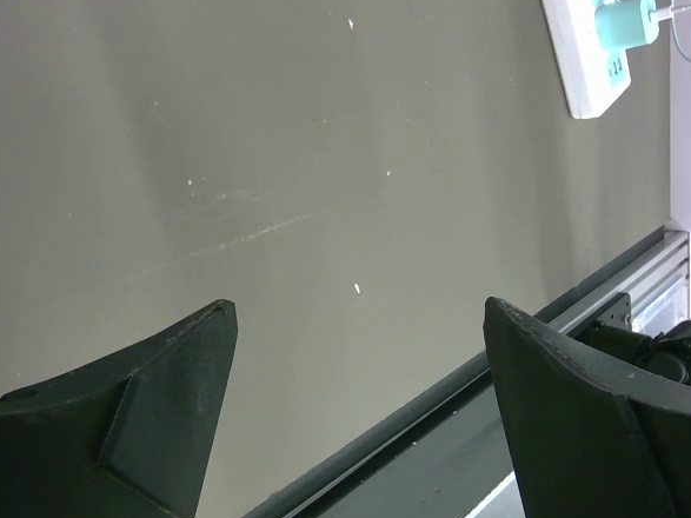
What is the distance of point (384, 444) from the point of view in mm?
398

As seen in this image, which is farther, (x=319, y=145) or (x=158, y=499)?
(x=319, y=145)

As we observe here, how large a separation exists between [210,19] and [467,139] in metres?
0.23

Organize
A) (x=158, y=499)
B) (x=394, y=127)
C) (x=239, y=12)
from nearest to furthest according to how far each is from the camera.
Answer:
(x=158, y=499) → (x=239, y=12) → (x=394, y=127)

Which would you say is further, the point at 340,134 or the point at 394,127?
the point at 394,127

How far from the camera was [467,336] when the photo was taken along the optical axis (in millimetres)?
433

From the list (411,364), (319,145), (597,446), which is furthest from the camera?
(411,364)

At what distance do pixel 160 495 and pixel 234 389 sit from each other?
21.1 centimetres

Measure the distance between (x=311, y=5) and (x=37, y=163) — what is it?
7.36 inches

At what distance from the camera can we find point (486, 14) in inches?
15.15

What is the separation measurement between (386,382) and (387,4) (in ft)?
0.95

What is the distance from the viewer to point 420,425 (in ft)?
1.38

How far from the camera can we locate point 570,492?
0.09 meters

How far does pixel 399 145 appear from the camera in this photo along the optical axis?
13.83 inches

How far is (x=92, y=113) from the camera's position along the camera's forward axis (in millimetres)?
234

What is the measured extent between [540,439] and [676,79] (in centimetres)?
73.7

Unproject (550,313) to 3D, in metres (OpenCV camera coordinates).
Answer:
(0.233, 0.062, 0.518)

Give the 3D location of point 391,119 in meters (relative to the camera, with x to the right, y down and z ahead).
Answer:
(0.035, -0.105, 0.343)

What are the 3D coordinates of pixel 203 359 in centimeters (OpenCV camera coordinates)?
(-3.7, 2.6, 12.2)

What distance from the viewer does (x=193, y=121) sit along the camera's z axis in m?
0.26

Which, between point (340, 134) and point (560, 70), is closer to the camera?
point (340, 134)

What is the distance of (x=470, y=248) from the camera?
1.363 feet

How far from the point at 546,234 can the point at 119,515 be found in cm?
48.0
